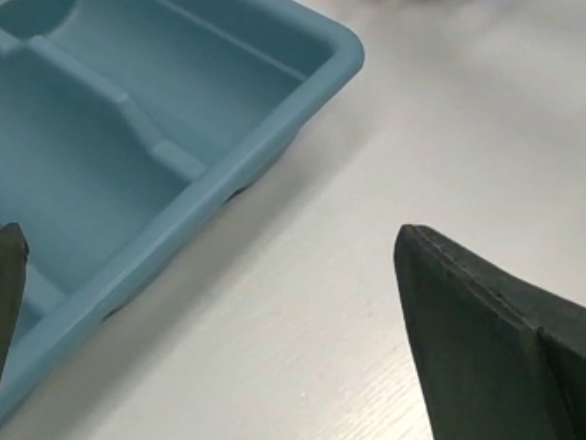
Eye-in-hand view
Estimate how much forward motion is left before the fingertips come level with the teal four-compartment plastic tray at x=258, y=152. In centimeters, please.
Close to 17cm.

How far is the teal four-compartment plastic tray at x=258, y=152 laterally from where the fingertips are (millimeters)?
Close to 19mm right.

